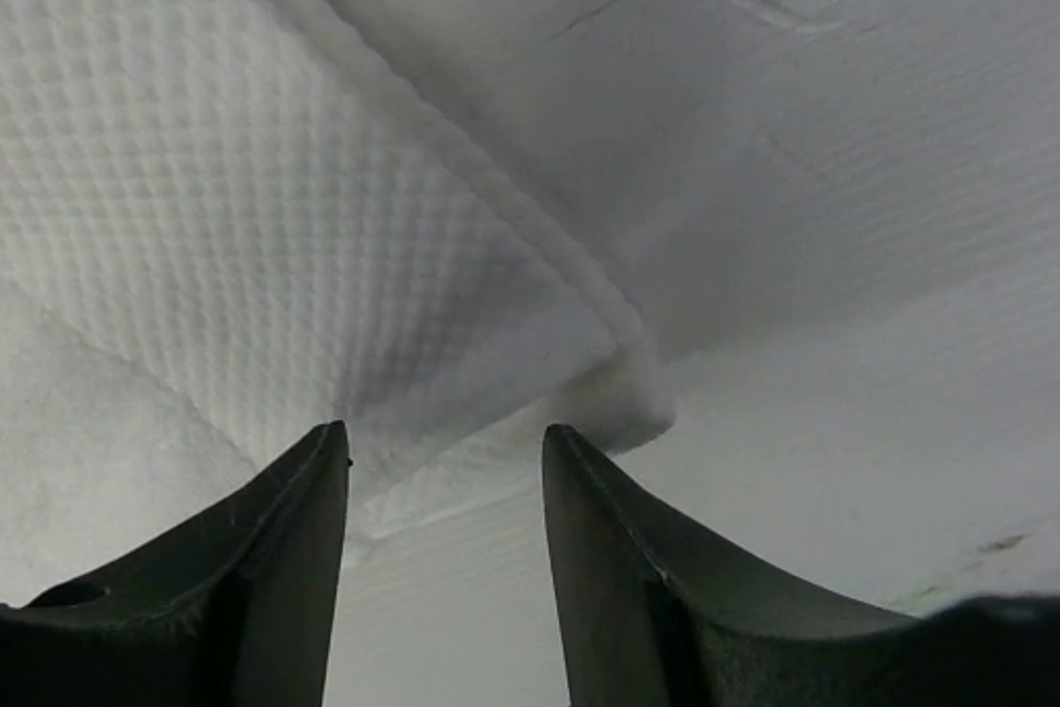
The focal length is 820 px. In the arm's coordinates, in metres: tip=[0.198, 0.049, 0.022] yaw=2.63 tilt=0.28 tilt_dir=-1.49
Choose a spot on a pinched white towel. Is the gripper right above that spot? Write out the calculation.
Pinched white towel: at (117, 223)
Where the gripper would land: (450, 413)
Offset right in the image ≈ -0.059 m
Offset up in the image ≈ 0.037 m
Image right, in the arm's axes = (cos(yaw), sin(yaw)) = (cos(2.63), sin(2.63)) = (-0.872, 0.490)
Image up, in the arm's axes = (-sin(yaw), cos(yaw)) = (-0.490, -0.872)
Move = offset right × image right + offset up × image up = -0.059 × (-0.872, 0.490) + 0.037 × (-0.490, -0.872) = (0.033, -0.061) m
New position = tip + move = (0.198, 0.049) + (0.033, -0.061) = (0.231, -0.012) m
Distance to move = √(0.033² + (-0.061)²) = 0.069 m
Lined up (within 0.02 m)? 0.069 ≥ 0.02, so no
